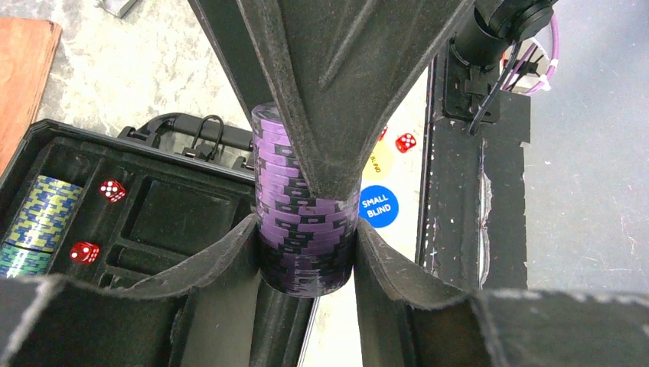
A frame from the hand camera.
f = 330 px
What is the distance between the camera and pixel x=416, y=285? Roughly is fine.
Approximately 7 cm.
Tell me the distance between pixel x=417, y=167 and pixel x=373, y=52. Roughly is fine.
I'd say 33 cm.
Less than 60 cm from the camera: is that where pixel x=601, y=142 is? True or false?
true
